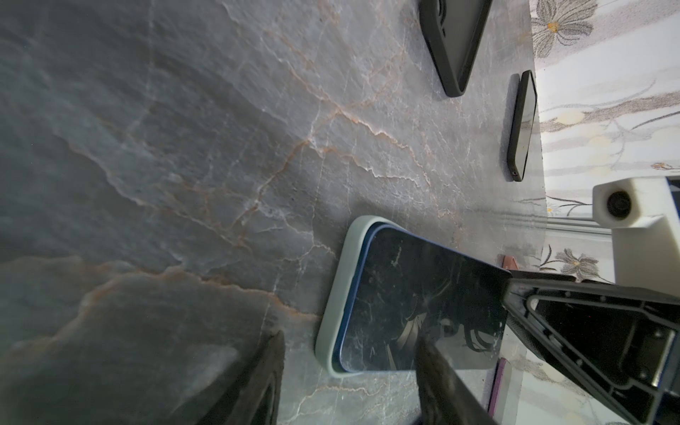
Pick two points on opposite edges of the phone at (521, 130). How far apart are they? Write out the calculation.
True size ≈ 15.9 cm
Edges: (513, 179), (531, 71)
Size in the image = √((531 − 513)² + (179 − 71)²) = 109 px
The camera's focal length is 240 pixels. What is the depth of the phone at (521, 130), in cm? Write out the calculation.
Distance from the camera = focal length × true size / size in the image = 240 × 15.9 / 109 = 35.0 cm
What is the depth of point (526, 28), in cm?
37.5
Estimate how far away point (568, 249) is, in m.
0.749
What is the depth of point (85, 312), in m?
0.060
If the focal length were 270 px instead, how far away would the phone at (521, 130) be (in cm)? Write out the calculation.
Distance from the camera = focal length × true size / size in the image = 270 × 15.9 / 109 = 39.4 cm
